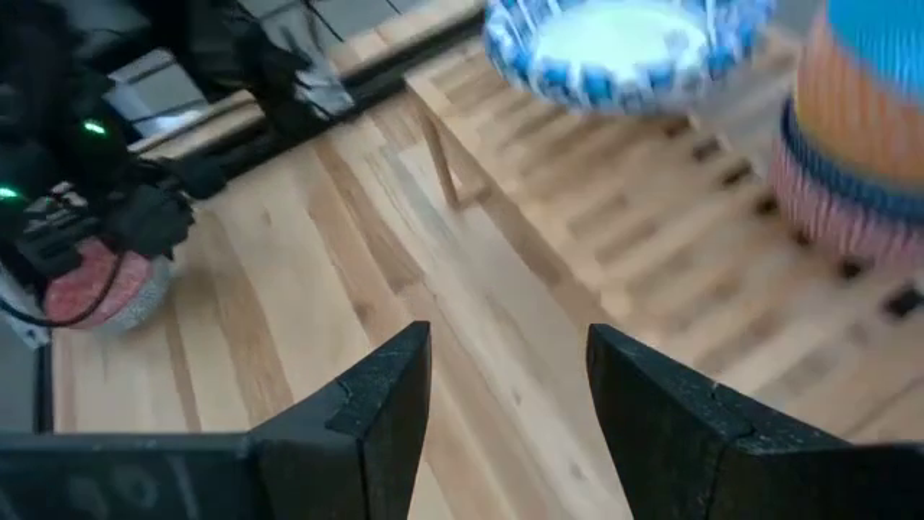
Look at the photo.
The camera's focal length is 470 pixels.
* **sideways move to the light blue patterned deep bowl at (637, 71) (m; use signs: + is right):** +0.09
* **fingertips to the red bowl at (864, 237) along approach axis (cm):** 12
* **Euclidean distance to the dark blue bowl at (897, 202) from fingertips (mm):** 198
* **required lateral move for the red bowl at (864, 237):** right
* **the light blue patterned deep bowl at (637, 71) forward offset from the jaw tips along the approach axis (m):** 0.20
